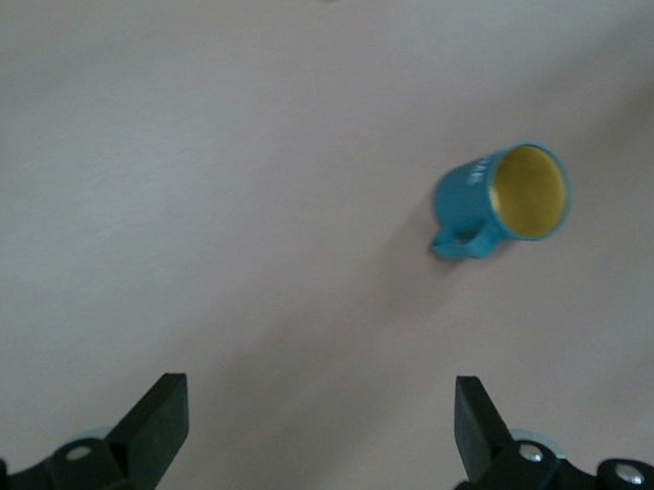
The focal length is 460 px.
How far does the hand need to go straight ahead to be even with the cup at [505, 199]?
About 26.6 centimetres.
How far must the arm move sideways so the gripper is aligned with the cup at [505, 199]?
15.4 centimetres to the right.
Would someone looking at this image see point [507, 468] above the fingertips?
No.
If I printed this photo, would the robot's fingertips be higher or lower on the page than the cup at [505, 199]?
Lower.
